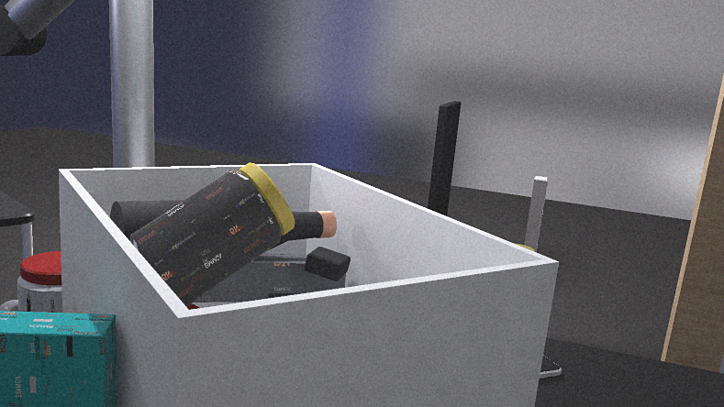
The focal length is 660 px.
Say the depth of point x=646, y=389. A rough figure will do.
79 centimeters

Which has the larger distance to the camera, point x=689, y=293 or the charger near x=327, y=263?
point x=689, y=293

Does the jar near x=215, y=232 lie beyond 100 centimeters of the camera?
no

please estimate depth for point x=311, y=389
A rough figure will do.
41 centimeters

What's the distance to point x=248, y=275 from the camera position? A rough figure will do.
64 centimeters

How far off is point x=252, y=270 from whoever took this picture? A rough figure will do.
64 centimeters

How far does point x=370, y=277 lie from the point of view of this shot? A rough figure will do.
73 centimeters

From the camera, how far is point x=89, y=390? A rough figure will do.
46 centimeters

